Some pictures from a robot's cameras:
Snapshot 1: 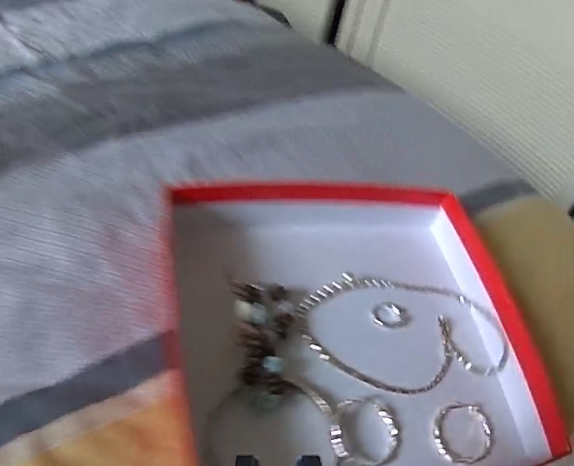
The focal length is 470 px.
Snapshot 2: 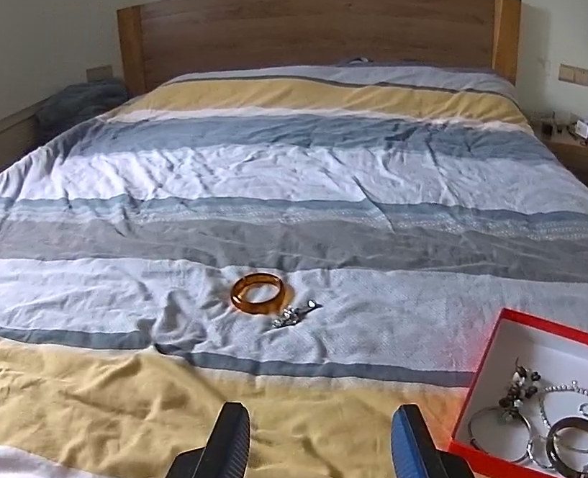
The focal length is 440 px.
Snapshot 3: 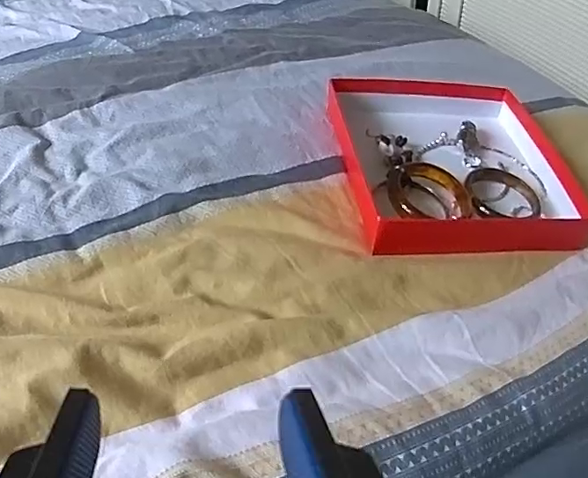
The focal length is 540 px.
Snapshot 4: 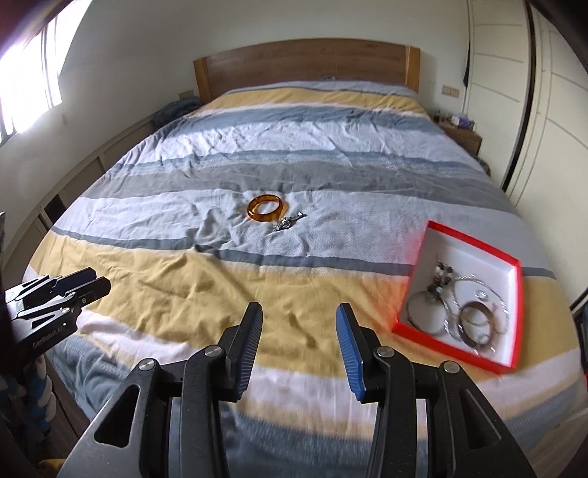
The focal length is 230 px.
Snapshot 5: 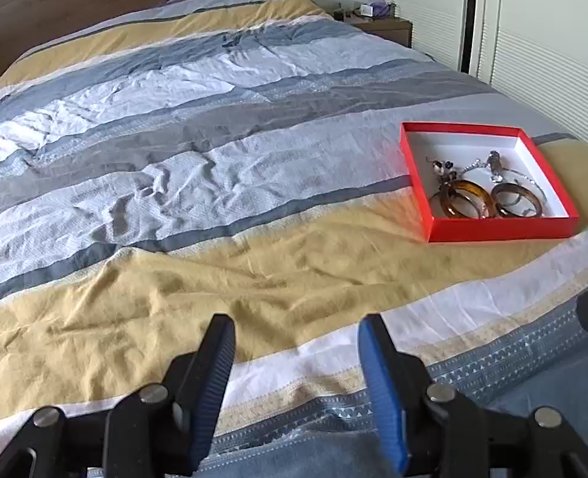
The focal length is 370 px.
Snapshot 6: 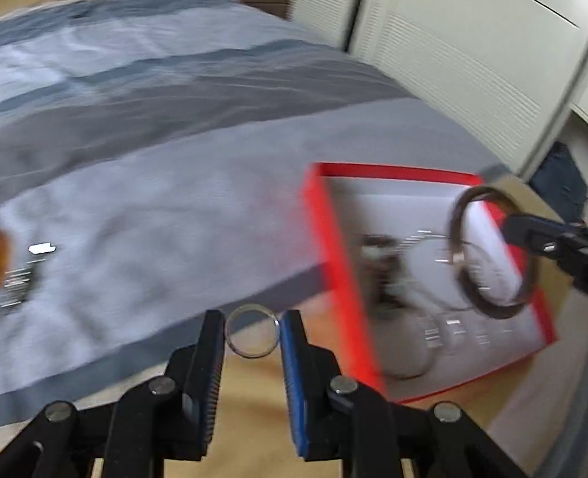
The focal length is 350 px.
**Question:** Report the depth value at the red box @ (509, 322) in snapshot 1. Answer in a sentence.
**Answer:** Relative to the camera, the red box @ (509, 322) in snapshot 1 sits at a depth of 271 millimeters.

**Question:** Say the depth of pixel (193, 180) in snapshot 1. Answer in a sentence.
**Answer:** From where the picture was taken, pixel (193, 180) in snapshot 1 is about 345 millimeters away.

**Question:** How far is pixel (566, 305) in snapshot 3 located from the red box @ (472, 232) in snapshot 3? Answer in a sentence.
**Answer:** Between pixel (566, 305) in snapshot 3 and the red box @ (472, 232) in snapshot 3, the distance is 93 millimeters.

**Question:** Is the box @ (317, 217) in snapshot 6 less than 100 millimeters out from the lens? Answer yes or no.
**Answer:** no

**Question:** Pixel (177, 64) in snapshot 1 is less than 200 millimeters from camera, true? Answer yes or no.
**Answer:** no

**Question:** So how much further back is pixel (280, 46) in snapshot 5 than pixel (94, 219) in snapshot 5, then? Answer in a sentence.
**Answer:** Along the optical axis, pixel (280, 46) in snapshot 5 is offset behind pixel (94, 219) in snapshot 5 by 582 millimeters.

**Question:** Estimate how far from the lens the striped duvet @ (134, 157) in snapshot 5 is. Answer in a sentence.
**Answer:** The striped duvet @ (134, 157) in snapshot 5 has a depth from the camera of 564 millimeters.

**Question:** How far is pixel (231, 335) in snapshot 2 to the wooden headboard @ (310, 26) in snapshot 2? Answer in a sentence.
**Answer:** The actual distance between pixel (231, 335) in snapshot 2 and the wooden headboard @ (310, 26) in snapshot 2 is close to 1702 millimeters.

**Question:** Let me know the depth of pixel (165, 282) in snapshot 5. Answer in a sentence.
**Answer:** The picture puts pixel (165, 282) in snapshot 5 at a depth of 363 millimeters.

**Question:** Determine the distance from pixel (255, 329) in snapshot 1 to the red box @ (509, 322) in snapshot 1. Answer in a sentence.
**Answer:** The vector from pixel (255, 329) in snapshot 1 to the red box @ (509, 322) in snapshot 1 has a length of 160 millimeters.

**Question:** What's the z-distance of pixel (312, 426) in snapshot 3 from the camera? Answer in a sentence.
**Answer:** The camera is separated from pixel (312, 426) in snapshot 3 by 105 millimeters.

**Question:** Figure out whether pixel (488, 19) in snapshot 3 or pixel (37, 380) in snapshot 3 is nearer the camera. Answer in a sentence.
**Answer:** Comparing pixel (37, 380) in snapshot 3 and pixel (488, 19) in snapshot 3, the smaller distance from the camera belongs to pixel (37, 380) in snapshot 3.

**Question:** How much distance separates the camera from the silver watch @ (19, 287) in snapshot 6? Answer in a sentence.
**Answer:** Seen from the camera, the silver watch @ (19, 287) in snapshot 6 lies at a depth of 198 millimeters.

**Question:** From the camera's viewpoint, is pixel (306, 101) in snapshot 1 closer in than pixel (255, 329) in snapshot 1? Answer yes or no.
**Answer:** no

